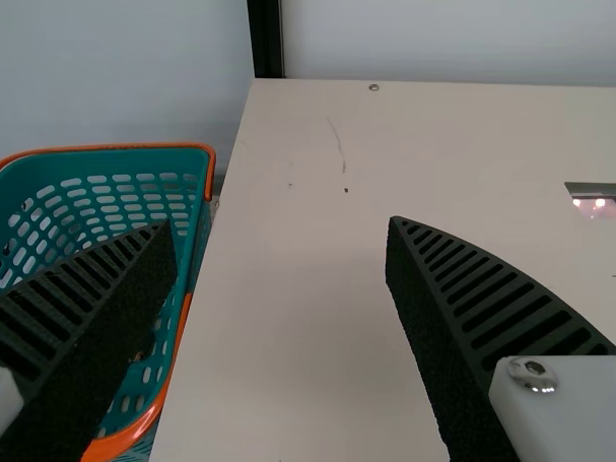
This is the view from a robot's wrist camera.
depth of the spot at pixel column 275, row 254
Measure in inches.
14
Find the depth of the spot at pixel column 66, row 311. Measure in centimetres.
9
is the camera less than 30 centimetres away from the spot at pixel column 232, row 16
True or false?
false
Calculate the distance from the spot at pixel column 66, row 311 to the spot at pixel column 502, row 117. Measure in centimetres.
52
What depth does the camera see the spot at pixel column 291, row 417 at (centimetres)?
27
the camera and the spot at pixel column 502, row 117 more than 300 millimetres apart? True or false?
true
